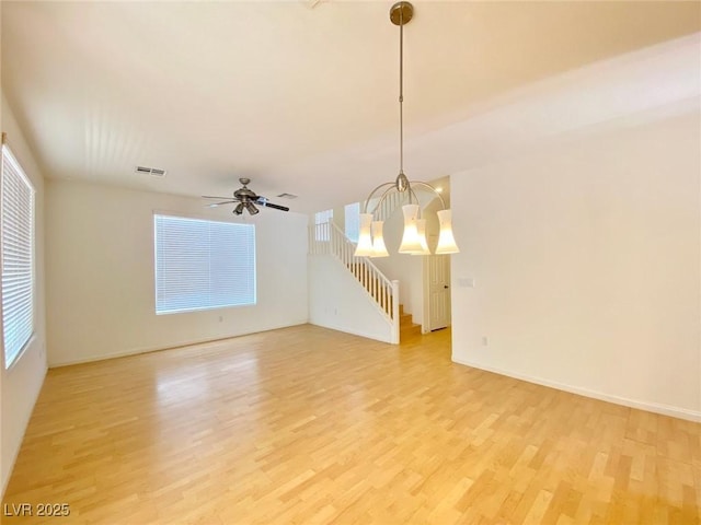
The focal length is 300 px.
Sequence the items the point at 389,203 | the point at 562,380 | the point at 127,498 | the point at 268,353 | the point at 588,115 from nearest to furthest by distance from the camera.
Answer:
the point at 127,498 < the point at 588,115 < the point at 562,380 < the point at 268,353 < the point at 389,203

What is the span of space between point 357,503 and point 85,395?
351 centimetres

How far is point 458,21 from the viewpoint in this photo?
1.66 m

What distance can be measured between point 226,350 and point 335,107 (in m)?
4.39

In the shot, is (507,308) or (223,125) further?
(507,308)

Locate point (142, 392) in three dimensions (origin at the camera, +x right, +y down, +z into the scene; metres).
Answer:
(-2.47, 1.54, 3.55)

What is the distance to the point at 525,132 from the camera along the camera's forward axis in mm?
3092

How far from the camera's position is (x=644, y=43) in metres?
1.84

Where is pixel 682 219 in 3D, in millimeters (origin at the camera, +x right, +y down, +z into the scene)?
(3102, -404, 2783)

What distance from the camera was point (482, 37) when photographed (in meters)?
1.78

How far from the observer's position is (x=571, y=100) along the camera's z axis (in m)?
2.48

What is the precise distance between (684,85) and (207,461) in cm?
471

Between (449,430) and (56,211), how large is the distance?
233 inches

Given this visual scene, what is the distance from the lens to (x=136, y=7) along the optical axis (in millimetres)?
1516

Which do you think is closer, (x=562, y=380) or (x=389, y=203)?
(x=562, y=380)

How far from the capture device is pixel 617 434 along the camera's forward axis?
2.59m

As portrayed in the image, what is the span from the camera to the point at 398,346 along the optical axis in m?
5.35

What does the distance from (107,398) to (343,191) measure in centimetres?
430

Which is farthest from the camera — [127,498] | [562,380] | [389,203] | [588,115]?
[389,203]

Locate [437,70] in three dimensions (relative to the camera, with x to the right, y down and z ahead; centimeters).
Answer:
(61, -134, 208)

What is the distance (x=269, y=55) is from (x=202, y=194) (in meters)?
4.01

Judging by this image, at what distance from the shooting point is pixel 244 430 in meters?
2.71

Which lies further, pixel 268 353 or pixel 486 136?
pixel 268 353
